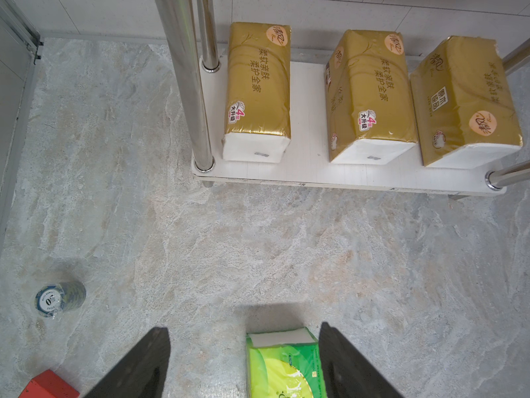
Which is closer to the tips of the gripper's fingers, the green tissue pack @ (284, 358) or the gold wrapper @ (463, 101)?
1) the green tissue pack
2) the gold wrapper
1

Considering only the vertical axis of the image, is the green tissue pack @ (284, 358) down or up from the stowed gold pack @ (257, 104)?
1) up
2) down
2

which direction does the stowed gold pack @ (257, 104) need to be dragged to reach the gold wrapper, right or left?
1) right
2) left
1

